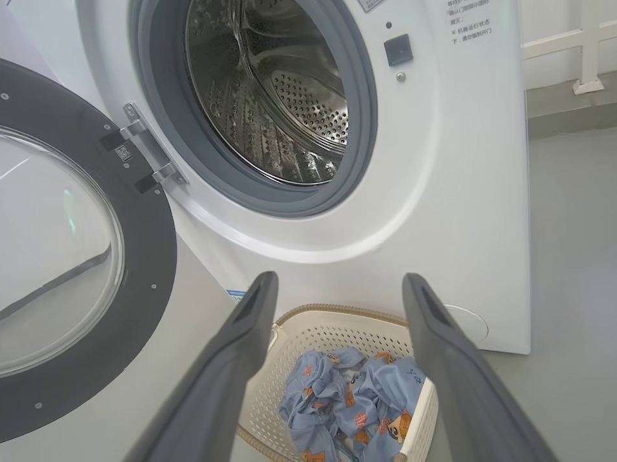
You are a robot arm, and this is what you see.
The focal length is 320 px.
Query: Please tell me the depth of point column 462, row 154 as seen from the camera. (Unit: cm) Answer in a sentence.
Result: Point column 462, row 154 is at a depth of 29.2 cm.
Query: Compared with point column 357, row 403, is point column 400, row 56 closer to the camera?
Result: Yes.
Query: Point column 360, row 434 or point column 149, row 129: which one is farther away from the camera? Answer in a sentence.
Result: Depth comparison of point column 360, row 434 and point column 149, row 129: the farther is point column 149, row 129.
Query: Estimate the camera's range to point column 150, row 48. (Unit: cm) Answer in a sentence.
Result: From where the picture was taken, point column 150, row 48 is about 39.9 cm away.
